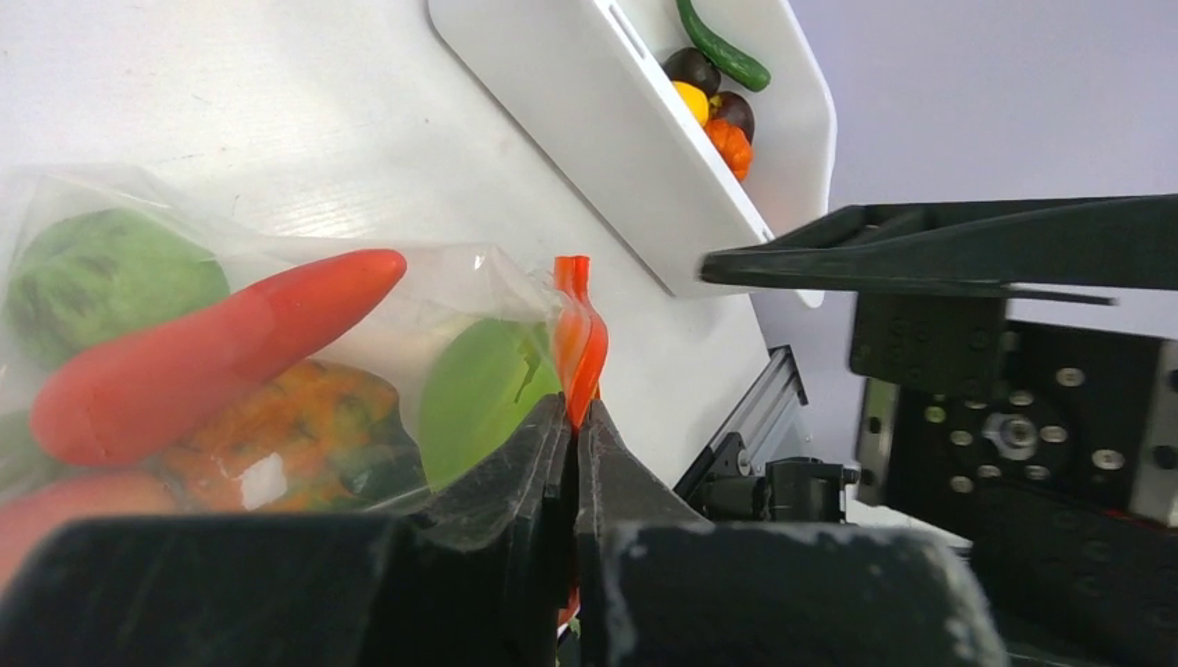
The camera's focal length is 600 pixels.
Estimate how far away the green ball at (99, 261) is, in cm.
26.4
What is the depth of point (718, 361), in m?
0.70
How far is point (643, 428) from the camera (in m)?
0.57
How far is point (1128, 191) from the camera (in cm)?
61.2
